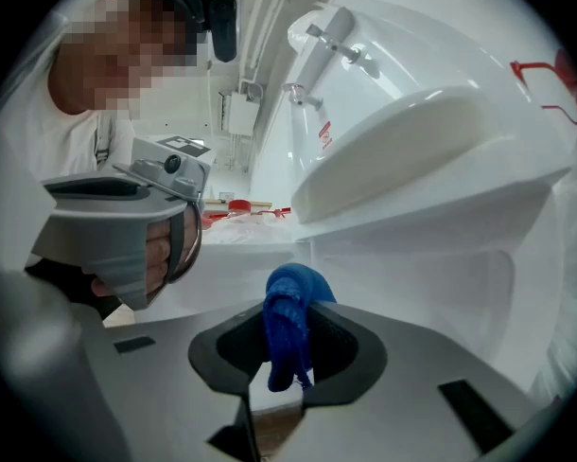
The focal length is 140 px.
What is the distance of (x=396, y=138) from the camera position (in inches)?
2.39

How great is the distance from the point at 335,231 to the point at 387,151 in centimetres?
8.9

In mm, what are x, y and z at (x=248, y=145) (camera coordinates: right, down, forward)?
(-1180, -2482, 3717)

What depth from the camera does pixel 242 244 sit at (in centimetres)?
21.9

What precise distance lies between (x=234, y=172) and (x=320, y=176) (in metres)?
5.26

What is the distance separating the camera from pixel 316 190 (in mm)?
137

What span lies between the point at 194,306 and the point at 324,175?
0.838 ft

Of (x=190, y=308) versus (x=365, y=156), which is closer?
(x=365, y=156)

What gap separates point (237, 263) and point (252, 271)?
2.6 centimetres

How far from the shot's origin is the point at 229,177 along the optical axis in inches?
178.32

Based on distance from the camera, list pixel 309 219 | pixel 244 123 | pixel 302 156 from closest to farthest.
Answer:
pixel 309 219
pixel 302 156
pixel 244 123

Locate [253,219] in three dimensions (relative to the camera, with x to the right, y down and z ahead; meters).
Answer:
(-0.084, -0.028, 0.332)

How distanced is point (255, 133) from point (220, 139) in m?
1.25

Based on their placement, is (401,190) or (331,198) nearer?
(401,190)

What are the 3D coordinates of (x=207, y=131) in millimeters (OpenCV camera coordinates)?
(-2181, -2656, 3080)

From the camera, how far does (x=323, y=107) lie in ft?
0.63

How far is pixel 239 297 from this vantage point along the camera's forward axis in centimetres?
21.6

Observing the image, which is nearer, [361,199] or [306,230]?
[361,199]

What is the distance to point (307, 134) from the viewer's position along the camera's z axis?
9.51 inches

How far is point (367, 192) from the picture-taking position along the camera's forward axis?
10.0 cm

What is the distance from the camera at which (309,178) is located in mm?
126

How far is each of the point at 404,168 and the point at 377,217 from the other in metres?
0.04

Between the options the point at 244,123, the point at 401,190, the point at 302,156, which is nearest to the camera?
the point at 401,190
